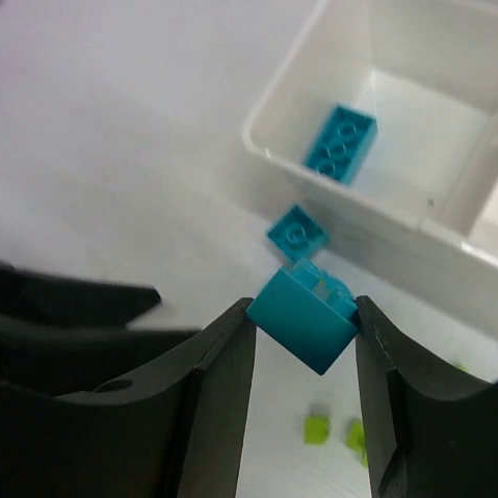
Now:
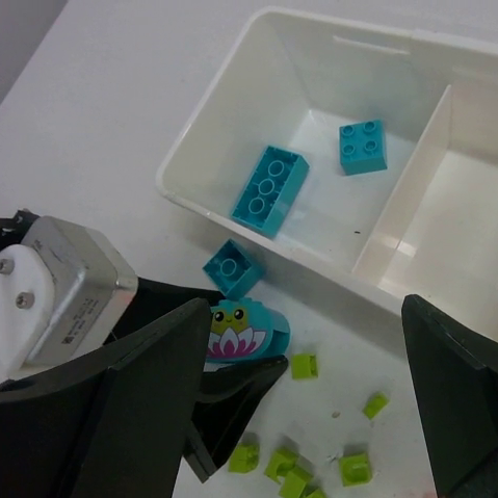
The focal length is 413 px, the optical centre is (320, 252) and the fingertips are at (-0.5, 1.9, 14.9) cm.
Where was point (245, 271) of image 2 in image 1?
[313, 239]
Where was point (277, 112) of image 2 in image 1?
[347, 69]
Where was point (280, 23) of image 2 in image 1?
out of view
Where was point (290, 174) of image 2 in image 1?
[365, 138]
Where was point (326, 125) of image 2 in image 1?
[390, 87]
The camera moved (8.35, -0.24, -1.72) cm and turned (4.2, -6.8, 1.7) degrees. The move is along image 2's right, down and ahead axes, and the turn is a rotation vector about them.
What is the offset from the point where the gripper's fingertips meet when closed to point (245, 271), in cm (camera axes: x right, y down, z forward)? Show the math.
Match in image 1: (313, 239)
Lens distortion: small
Corrected for the turn = (313, 239) rotated by (-4.2, 6.8, -1.7) degrees = (362, 269)
Parallax in x = 362 - 245 = 117 px
Pixels from centre = 362 - 320 = 42 px
Depth = (focal length * move right - pixels from centre * move ahead) / parallax = (413 * 8.35 - 42 * (-1.72)) / 117 = (3448.55 - (-72.24)) / 117 = 3520.79 / 117 = 30.1 cm
Right of the camera = (x - centre x) * depth / focal length = (245 - 320) * 30.1 / 413 = -5.5 cm
Down from the camera = (y - centre y) * depth / focal length = (271 - 252) * 30.1 / 413 = 1.4 cm
From the fingertips = (right, down, depth) - fingertips = (-5.5, 1.4, 30.1) - (-0.5, 1.9, 14.9) = (-5.0, -0.5, 15.2) cm
If I closed now, would that point be between the fingertips? no
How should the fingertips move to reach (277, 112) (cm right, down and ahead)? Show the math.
Match in image 1: (347, 69)
Lens distortion: small
Corrected for the turn = (347, 69) rotated by (-4.2, 6.8, -1.7) degrees = (390, 100)
Parallax in x = 390 - 277 = 113 px
Pixels from centre = 390 - 320 = 70 px
Depth = (focal length * move right - pixels from centre * move ahead) / parallax = (413 * 8.35 - 70 * (-1.72)) / 113 = (3448.55 - (-120.4)) / 113 = 3568.95 / 113 = 31.6 cm
Right of the camera = (x - centre x) * depth / focal length = (277 - 320) * 31.6 / 413 = -3.3 cm
Down from the camera = (y - centre y) * depth / focal length = (112 - 252) * 31.6 / 413 = -10.7 cm
From the fingertips = (right, down, depth) - fingertips = (-3.3, -10.7, 31.6) - (-0.5, 1.9, 14.9) = (-2.8, -12.6, 16.7) cm
If I closed now, would that point be between the fingertips? no
